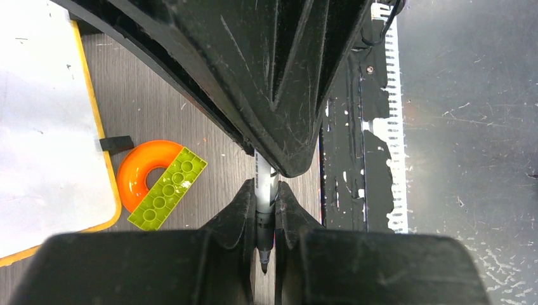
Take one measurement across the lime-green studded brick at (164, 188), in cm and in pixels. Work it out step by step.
Actual size ≈ 3.2 cm
Edges: (156, 182), (179, 200)
Size in the image = √((179 − 156)² + (200 − 182)²) = 29 px
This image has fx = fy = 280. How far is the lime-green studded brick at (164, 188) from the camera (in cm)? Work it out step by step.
Depth = focal length × actual size ÷ size in the image = 280 × 3.2 ÷ 29 = 30.9 cm
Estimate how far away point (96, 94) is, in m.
0.313
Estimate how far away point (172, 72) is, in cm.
8.1
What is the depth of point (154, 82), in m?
0.329
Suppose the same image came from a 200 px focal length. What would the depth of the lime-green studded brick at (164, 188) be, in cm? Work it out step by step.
Depth = focal length × actual size ÷ size in the image = 200 × 3.2 ÷ 29 = 22.1 cm
